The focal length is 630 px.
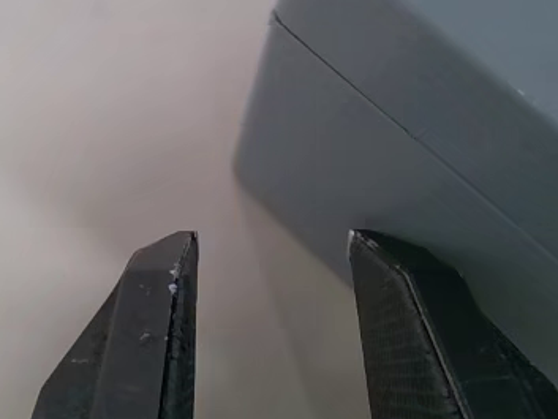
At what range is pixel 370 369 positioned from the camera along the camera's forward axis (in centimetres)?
9.0

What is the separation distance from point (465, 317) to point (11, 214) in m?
0.081

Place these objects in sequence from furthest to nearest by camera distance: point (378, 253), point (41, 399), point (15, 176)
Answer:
point (15, 176) > point (378, 253) > point (41, 399)

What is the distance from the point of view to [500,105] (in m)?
0.074

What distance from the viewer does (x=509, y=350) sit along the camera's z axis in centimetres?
7.1

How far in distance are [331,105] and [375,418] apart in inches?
1.74

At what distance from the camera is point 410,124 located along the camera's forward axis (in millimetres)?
84

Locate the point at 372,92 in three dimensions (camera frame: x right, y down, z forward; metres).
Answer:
(0.012, -0.016, 0.085)

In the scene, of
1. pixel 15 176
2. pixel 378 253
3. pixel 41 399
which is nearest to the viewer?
pixel 41 399

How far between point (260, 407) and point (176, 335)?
0.137 feet

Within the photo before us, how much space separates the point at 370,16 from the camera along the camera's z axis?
78 millimetres

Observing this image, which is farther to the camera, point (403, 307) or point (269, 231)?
point (269, 231)

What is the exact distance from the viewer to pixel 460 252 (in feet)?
0.296

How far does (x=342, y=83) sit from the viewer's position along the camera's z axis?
8.7 cm

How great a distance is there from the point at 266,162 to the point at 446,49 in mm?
45

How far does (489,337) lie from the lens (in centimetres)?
7.2

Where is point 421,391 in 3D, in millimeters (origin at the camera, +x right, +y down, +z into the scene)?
(15, 20, 70)

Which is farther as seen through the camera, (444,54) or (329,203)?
(329,203)

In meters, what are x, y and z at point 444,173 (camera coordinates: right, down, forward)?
(0.022, -0.005, 0.084)

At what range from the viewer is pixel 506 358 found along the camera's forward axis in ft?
0.227

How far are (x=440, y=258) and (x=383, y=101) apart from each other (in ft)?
0.082

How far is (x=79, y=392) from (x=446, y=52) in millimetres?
56

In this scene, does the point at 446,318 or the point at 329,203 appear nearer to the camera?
the point at 446,318
